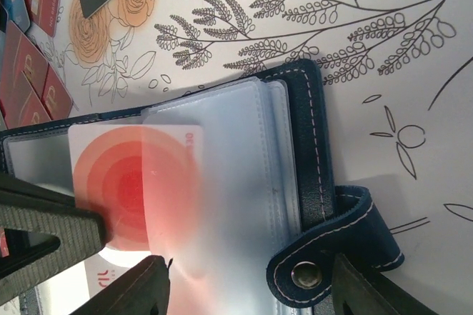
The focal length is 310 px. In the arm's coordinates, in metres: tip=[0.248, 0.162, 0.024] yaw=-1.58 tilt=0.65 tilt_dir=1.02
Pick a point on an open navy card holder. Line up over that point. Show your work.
Open navy card holder: pixel (310, 131)
Where the gripper would land: (266, 263)
Error right in the picture ≈ 0.013 m
Error up in the picture ≈ 0.043 m
Picture right, in the arm's axes = (cos(yaw), sin(yaw)) = (cos(-1.58), sin(-1.58)) = (-0.009, -1.000)
Picture up, in the arm's axes = (-sin(yaw), cos(yaw)) = (1.000, -0.009)
Move = error right * picture right + error up * picture up = 0.013 * (-0.009, -1.000) + 0.043 * (1.000, -0.009) = (0.043, -0.013) m
Goal = tip + move = (0.248, 0.162) + (0.043, -0.013) = (0.291, 0.149) m
Distance to move = sqrt(0.043^2 + (-0.013)^2) = 0.045 m
Lined up before the move (within 0.02 m)? 0.045 >= 0.02, so no
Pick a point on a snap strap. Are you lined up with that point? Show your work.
Snap strap: pixel (344, 239)
Where the gripper would land: (266, 263)
Error right in the picture ≈ 0.025 m
Error up in the picture ≈ 0.012 m
Picture right, in the arm's axes = (cos(yaw), sin(yaw)) = (cos(-1.58), sin(-1.58)) = (-0.009, -1.000)
Picture up, in the arm's axes = (-sin(yaw), cos(yaw)) = (1.000, -0.009)
Move = error right * picture right + error up * picture up = 0.025 * (-0.009, -1.000) + 0.012 * (1.000, -0.009) = (0.012, -0.025) m
Goal = tip + move = (0.248, 0.162) + (0.012, -0.025) = (0.260, 0.137) m
Distance to move = sqrt(0.012^2 + (-0.025)^2) = 0.028 m
Lined up (within 0.02 m)? 0.028 >= 0.02, so no
